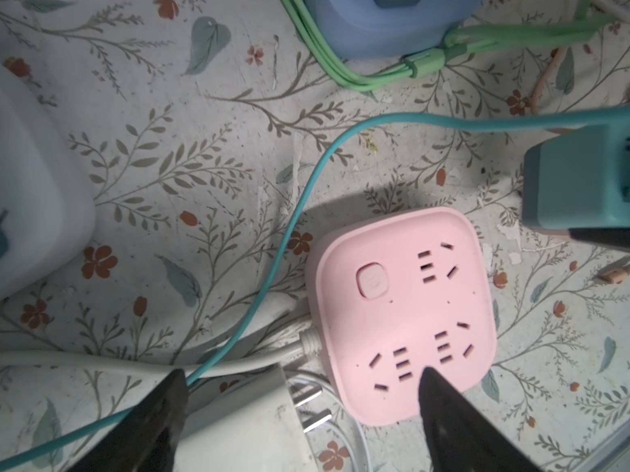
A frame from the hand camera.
The arm must reach the pink socket, starting from the white plug at pixel [249, 423]; which direction across the image is that, left or right? Return JSON.
Answer: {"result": "right"}
Turning the photo 90 degrees so its right edge becomes the bottom, would the teal plug at pixel [587, 182] be above or below the gripper? Return JSON.
Answer: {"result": "below"}
If image x increased to the left instead, would the x of the teal plug at pixel [587, 182] minus the x of the white plug at pixel [249, 423] be positive or negative? Return JSON.
Answer: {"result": "negative"}
From the camera's view, which side of the gripper is the pink socket on, right or left? Return JSON.
Answer: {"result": "right"}
